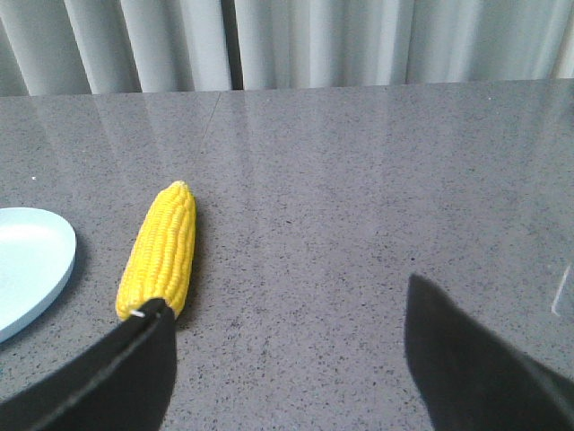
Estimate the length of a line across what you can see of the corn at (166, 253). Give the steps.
Actual size ≈ 4.8 cm
Edges: (134, 245), (191, 260)
Size in pixels = √((191 - 134)² + (260 - 245)²) = 59 px
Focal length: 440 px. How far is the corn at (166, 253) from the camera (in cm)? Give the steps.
Distance = focal length · actual size / size in pixels = 440 · 4.8 / 59 = 35.8 cm
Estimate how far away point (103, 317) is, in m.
0.361
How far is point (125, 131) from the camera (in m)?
0.634
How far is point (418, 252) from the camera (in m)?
0.404
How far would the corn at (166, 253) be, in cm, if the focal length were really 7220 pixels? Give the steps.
Distance = focal length · actual size / size in pixels = 7220 · 4.8 / 59 = 587.4 cm
